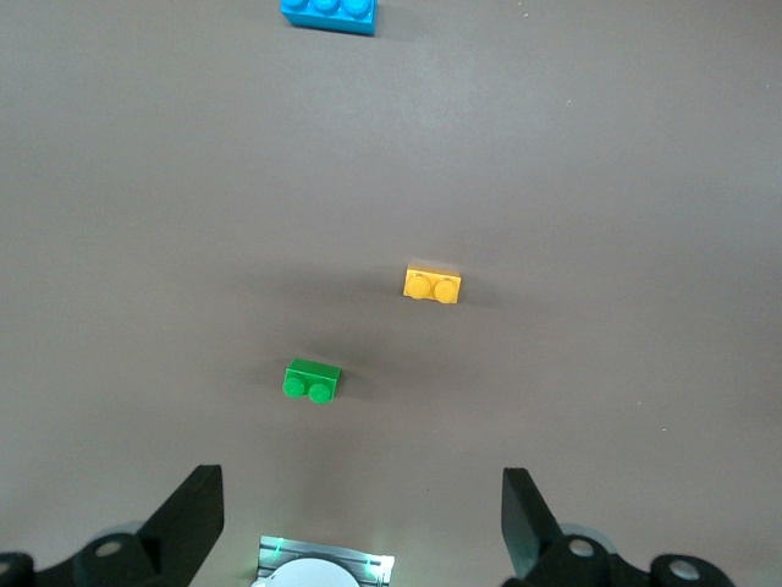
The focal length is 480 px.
To crop the green brick at [308, 378] out of the photo while keeping the small orange-yellow plastic two-stud block at [424, 284], which edge should you trim from: top or bottom? Return JSON.

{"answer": "bottom"}

If someone viewed this photo upside down, would the small orange-yellow plastic two-stud block at [424, 284] look higher than the green brick at [308, 378] to them? Return JSON.

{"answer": "no"}

